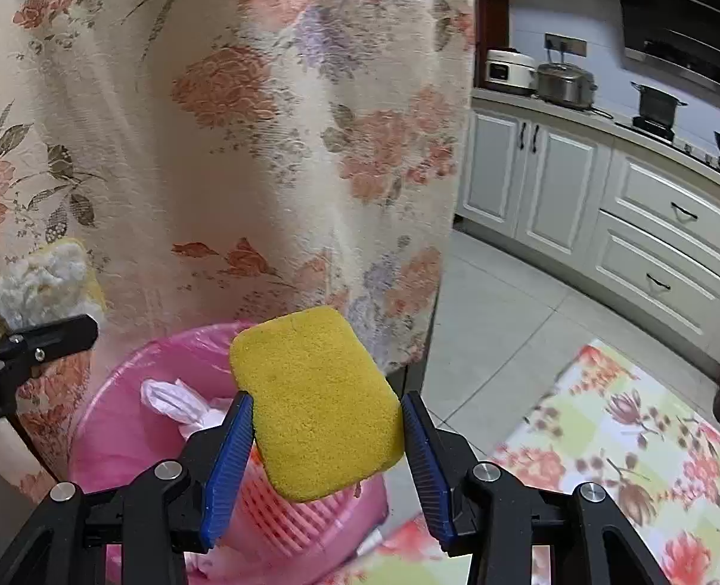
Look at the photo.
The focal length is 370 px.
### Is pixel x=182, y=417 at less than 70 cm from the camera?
yes

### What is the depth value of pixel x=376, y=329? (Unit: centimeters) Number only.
53.2

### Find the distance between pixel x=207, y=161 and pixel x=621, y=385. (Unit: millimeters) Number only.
488

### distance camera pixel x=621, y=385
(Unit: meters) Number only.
0.344

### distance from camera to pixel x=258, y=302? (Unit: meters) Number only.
0.353

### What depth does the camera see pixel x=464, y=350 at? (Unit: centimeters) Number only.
125.1

